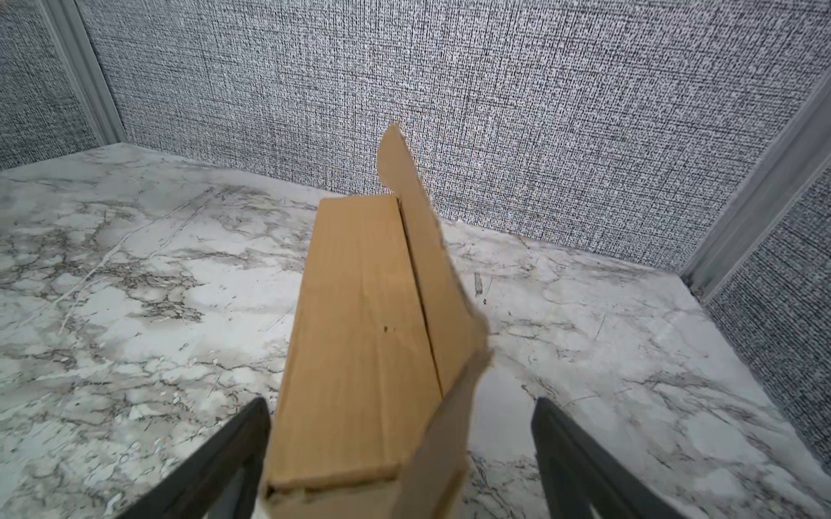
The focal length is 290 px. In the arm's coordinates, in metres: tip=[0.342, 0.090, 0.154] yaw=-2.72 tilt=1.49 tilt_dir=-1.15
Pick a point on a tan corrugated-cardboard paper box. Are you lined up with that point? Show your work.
Tan corrugated-cardboard paper box: pixel (391, 354)
Where the gripper would land, going straight down: (407, 417)
Offset right in the image ~ -0.007 m
Offset up in the image ~ 0.013 m
Image right, in the arm's axes = (cos(yaw), sin(yaw)) = (cos(-2.72), sin(-2.72)) = (-0.912, -0.409)
Image up, in the arm's axes = (-sin(yaw), cos(yaw)) = (0.409, -0.912)
Move = offset right * image right + offset up * image up = -0.007 * (-0.912, -0.409) + 0.013 * (0.409, -0.912) = (0.012, -0.009) m
New position = tip + move = (0.342, 0.090) + (0.012, -0.009) = (0.354, 0.081) m
Length of the move = sqrt(0.012**2 + (-0.009)**2) = 0.015 m
Lined up (within 0.02 m)? 0.015 < 0.02, so yes
